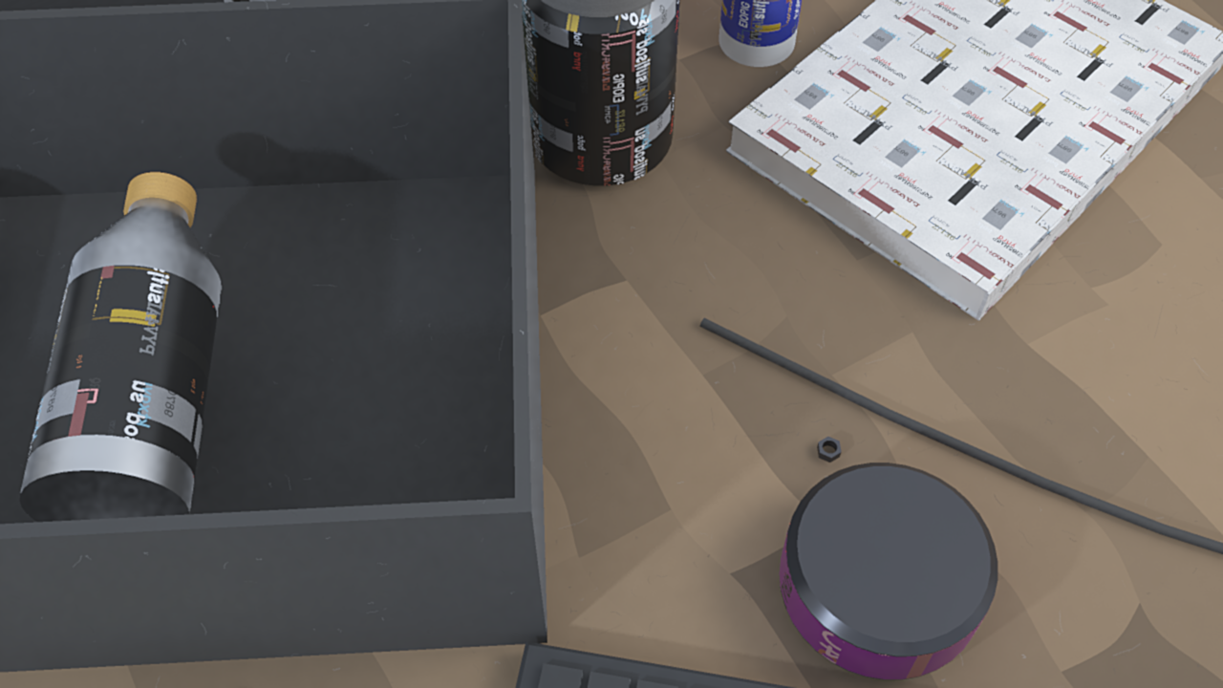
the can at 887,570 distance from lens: 514 millimeters
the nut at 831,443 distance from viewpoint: 583 millimeters
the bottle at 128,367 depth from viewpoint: 507 millimeters
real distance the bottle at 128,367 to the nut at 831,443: 301 millimeters
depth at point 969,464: 580 millimeters
